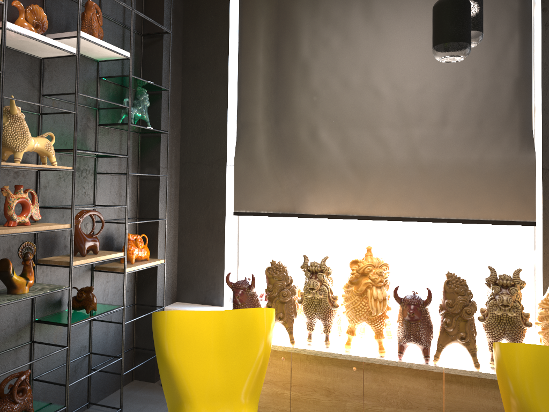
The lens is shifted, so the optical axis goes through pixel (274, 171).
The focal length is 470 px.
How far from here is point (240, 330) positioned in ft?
8.07

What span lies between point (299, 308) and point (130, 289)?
4.46ft

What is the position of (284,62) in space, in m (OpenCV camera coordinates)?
(0.08, -0.86, 3.73)

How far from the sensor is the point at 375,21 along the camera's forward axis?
11.6 ft

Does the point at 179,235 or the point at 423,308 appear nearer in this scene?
the point at 423,308

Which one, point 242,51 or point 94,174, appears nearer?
point 94,174

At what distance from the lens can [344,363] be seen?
2890mm

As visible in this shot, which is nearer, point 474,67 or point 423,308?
point 423,308

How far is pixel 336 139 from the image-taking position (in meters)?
3.58

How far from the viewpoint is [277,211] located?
3.72 meters

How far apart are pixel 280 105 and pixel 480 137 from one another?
1.48 metres

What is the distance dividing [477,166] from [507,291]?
96cm

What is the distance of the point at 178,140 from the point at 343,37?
1581 mm

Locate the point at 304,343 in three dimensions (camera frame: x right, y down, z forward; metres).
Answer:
(0.20, 1.10, 3.05)

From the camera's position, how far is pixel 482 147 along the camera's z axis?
3245 mm

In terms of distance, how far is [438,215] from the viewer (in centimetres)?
333

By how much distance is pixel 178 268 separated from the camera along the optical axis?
3.98 meters

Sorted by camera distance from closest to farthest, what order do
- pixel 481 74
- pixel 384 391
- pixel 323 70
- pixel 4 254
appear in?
pixel 4 254
pixel 384 391
pixel 481 74
pixel 323 70

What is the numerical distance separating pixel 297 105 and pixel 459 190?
52.4 inches

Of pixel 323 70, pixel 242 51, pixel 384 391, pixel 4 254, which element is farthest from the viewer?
pixel 242 51

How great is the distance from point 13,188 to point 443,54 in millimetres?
28959

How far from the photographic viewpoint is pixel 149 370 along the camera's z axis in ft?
12.1

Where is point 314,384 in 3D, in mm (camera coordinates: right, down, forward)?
(248, 1324, 2945)
